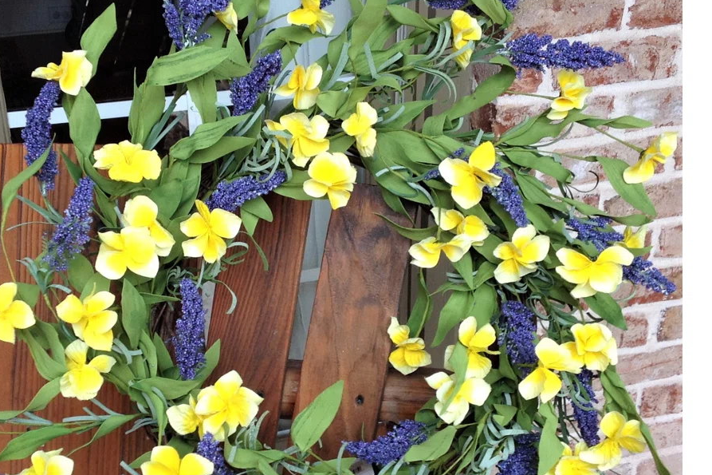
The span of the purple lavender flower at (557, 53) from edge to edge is 2.6 centimeters.
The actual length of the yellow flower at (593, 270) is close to 6.9 centimeters.
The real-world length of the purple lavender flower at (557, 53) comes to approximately 10.9 centimeters.
